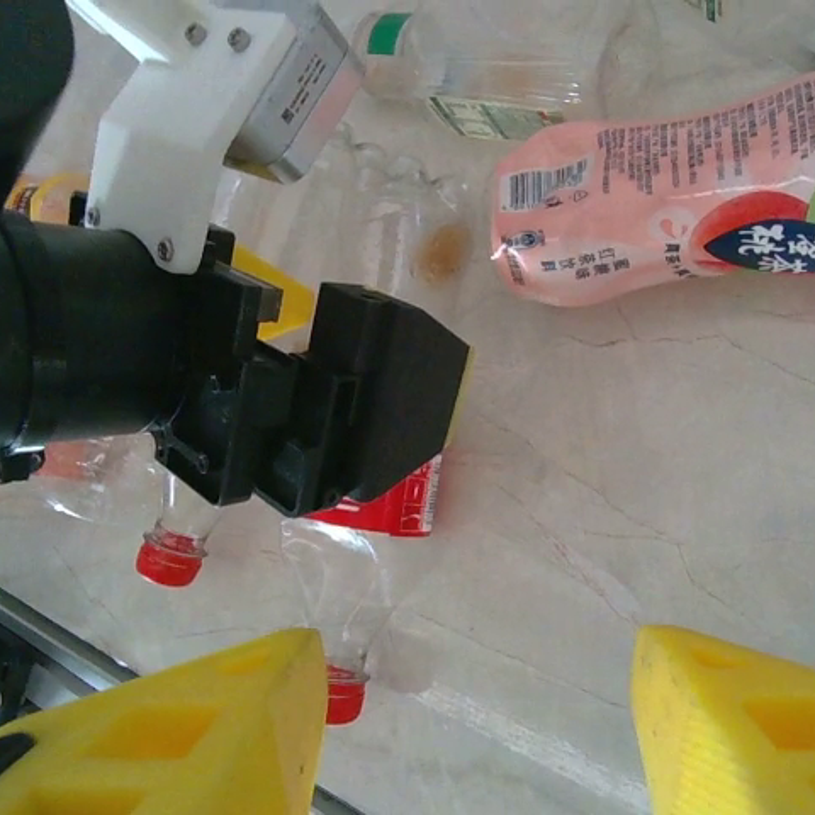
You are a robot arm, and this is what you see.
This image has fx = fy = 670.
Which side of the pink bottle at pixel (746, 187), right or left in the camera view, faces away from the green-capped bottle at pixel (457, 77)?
right
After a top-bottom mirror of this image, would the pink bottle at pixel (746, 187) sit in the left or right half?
right
